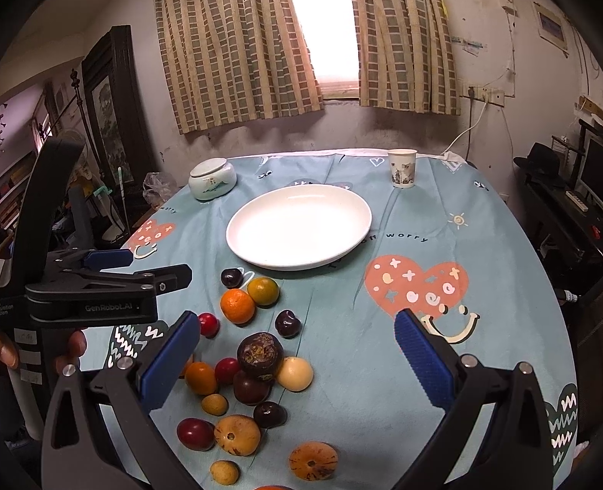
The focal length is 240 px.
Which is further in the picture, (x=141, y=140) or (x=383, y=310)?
(x=141, y=140)

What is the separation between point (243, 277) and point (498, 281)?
393mm

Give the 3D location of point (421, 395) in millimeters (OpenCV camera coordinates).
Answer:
(125, 156, 184)

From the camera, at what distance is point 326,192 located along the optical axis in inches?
19.03

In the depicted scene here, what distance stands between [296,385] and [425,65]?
42.27 inches

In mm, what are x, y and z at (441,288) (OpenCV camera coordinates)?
(192, 59, 278)

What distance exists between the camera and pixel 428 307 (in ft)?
0.866

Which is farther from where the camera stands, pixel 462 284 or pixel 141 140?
pixel 141 140

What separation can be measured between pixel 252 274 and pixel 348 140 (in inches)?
39.56

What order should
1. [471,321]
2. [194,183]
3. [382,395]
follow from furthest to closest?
[194,183], [471,321], [382,395]

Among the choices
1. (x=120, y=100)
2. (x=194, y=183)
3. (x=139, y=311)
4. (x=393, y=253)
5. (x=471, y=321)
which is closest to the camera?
(x=139, y=311)

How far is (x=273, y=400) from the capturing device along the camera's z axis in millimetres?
209

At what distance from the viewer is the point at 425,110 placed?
755 mm

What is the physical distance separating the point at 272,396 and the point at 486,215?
0.473 meters

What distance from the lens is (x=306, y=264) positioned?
12.22 inches

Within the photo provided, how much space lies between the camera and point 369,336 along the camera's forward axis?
0.829ft

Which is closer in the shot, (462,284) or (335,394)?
(335,394)

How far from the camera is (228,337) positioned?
27.7 centimetres

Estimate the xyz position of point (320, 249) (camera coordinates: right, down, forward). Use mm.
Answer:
(30, 8, 371)

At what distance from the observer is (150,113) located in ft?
4.001

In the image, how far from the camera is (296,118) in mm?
1101

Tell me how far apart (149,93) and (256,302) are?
170.5cm

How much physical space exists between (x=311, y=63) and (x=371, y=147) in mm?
522
